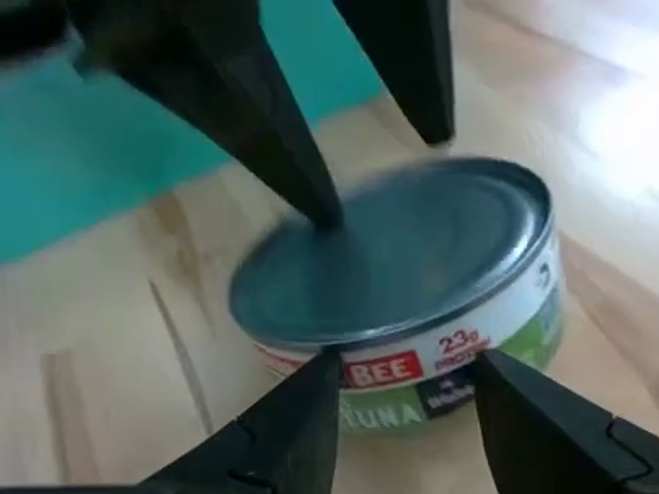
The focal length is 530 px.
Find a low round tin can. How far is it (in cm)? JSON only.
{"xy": [415, 287], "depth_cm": 11.9}
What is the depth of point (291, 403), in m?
0.079
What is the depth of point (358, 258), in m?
0.136
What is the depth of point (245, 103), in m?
0.131
